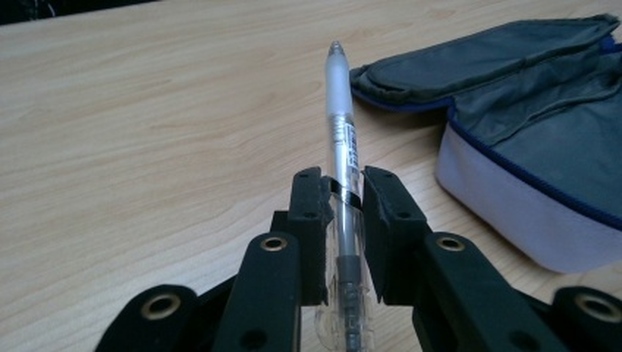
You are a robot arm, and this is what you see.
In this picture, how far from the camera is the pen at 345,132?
12.2 cm
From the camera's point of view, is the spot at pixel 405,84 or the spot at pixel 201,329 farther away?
The spot at pixel 405,84
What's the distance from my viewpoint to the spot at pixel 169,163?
21.5 cm
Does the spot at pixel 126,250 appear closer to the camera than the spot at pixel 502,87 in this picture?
Yes
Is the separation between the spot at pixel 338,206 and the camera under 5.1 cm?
No
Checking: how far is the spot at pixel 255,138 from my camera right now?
23.2 cm
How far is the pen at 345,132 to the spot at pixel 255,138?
12.3 cm
